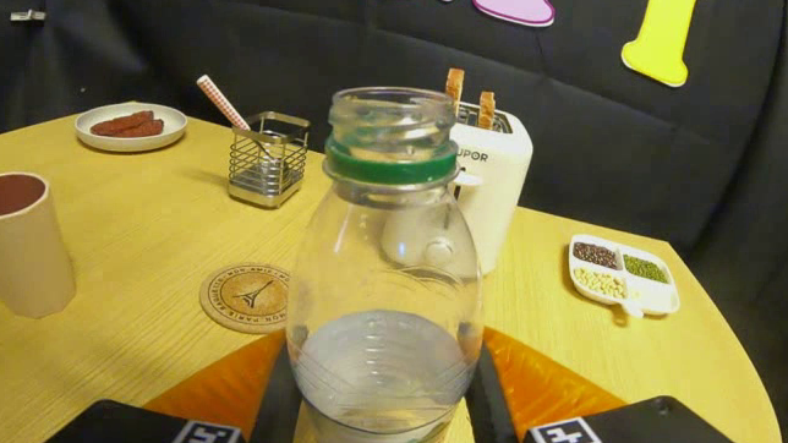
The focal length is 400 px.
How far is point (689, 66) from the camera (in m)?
0.57
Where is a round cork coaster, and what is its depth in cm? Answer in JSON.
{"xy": [244, 296], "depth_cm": 27.7}
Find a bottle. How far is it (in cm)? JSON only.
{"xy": [384, 280], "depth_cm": 9.2}
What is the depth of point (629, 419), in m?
0.06
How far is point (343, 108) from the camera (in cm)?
9.0
